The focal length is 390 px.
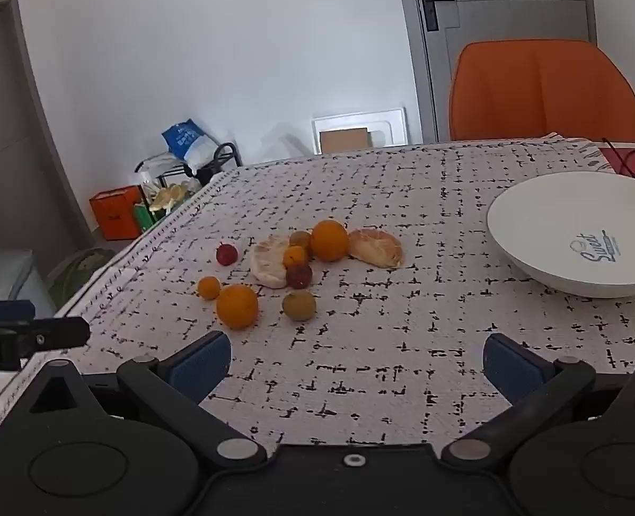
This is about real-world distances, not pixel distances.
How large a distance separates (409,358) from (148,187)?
7.338 ft

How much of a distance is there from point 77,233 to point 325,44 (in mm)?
2195

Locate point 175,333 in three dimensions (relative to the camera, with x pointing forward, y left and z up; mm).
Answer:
(357, 136, -72)

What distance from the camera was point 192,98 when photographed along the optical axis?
6.630 ft

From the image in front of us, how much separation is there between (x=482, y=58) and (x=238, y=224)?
25.66 inches

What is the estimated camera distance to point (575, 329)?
244 millimetres

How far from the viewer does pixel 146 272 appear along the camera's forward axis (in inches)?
18.67

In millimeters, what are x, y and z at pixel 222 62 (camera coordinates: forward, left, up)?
(1858, 515, 1009)

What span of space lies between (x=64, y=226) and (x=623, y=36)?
342.4cm

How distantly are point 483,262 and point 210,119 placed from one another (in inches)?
80.27

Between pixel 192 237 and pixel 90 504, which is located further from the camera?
pixel 192 237

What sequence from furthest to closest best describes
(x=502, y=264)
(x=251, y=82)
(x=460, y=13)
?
(x=251, y=82), (x=460, y=13), (x=502, y=264)

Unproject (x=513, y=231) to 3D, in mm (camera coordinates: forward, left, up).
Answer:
(333, -180, 23)

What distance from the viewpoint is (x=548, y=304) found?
0.273 meters

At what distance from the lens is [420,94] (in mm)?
1673

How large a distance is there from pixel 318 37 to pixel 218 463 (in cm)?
192.9

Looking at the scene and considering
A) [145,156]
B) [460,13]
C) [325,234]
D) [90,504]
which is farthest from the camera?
[145,156]

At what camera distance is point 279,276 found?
0.381m

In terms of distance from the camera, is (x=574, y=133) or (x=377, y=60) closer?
(x=574, y=133)

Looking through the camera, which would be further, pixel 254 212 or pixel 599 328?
pixel 254 212

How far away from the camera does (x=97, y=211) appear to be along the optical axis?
2511mm

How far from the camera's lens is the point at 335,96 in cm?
180.5

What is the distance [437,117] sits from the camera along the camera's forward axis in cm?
170.7
